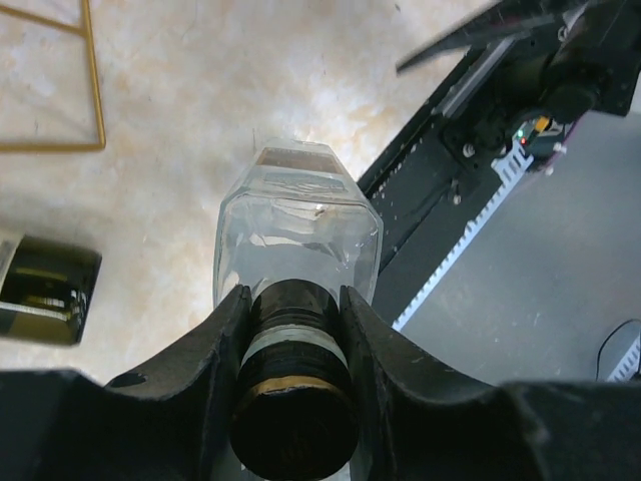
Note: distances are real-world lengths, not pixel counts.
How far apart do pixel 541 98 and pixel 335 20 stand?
0.202 m

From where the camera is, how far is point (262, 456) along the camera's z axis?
93 millimetres

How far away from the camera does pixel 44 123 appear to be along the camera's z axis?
31.5 centimetres

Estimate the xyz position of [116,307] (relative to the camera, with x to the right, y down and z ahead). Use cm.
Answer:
(-17.4, 5.7, 35.8)

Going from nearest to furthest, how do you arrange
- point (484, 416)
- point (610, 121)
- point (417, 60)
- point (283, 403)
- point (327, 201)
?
point (484, 416) → point (283, 403) → point (327, 201) → point (417, 60) → point (610, 121)

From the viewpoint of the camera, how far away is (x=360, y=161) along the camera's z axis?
16.88 inches

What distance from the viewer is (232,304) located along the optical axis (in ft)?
0.407

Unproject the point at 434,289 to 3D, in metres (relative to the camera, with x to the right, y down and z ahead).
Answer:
(0.124, 0.054, 0.485)

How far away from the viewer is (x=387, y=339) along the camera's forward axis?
9.8 centimetres

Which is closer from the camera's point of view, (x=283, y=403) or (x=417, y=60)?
(x=283, y=403)

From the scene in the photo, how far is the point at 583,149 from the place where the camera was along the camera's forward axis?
54.6 cm

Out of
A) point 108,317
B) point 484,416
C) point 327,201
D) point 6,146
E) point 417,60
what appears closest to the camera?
point 484,416

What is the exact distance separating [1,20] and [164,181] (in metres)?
0.159

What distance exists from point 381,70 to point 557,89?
0.154m

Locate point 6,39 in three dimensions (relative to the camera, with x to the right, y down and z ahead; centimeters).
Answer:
(-22.7, -14.5, 29.7)

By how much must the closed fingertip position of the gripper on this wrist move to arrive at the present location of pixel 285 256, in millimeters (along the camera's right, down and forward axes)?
(-4, -14, 12)

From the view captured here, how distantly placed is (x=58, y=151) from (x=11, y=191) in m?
0.046

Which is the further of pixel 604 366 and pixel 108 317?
pixel 604 366

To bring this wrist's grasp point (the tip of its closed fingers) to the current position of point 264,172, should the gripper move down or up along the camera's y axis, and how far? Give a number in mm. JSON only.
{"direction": "up", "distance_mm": 51}

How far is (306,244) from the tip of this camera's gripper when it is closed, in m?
0.023

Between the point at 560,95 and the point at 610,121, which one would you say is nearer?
the point at 560,95

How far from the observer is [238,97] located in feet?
1.218

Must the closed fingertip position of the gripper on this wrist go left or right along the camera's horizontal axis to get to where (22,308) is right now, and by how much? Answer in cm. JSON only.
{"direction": "left", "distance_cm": 18.6}

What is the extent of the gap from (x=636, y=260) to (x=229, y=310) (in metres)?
0.681

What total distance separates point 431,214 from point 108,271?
0.319 m

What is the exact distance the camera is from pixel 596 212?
1.878ft

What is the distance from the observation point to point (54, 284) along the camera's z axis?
0.279 meters
